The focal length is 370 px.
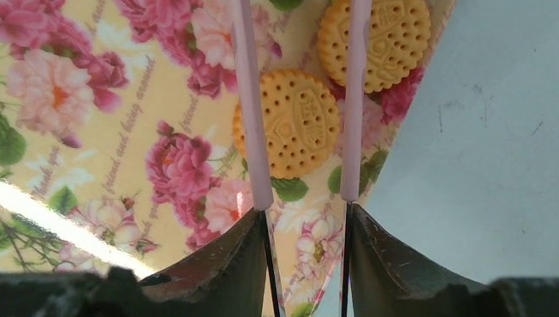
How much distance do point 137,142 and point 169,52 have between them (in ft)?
0.133

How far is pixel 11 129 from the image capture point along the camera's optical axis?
15.4 cm

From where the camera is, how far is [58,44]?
0.148 m

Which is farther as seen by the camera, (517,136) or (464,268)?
(464,268)

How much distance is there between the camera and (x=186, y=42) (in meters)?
0.155

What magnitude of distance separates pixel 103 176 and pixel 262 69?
83 millimetres

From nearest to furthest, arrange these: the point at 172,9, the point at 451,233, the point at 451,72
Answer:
1. the point at 172,9
2. the point at 451,72
3. the point at 451,233

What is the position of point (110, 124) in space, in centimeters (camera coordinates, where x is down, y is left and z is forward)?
(-1.4, 7.0, 15.9)

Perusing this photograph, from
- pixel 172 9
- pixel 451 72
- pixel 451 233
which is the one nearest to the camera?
pixel 172 9

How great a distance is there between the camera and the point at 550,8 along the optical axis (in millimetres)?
186

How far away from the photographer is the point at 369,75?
0.531 ft

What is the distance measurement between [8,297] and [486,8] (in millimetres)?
213

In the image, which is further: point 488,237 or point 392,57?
point 488,237

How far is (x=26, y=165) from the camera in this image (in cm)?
15.8

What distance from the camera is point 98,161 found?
0.162m

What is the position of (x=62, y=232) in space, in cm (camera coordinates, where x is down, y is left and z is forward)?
(3.3, 9.5, 16.8)

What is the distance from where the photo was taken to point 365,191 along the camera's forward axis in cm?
18.0

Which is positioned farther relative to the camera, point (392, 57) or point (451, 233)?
point (451, 233)

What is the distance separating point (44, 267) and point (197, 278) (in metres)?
0.132

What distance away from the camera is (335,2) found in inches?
5.85

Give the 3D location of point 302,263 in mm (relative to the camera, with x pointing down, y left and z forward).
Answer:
(56, -13, 195)

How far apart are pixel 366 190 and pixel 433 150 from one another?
4.9 cm

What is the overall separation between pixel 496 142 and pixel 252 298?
0.567ft
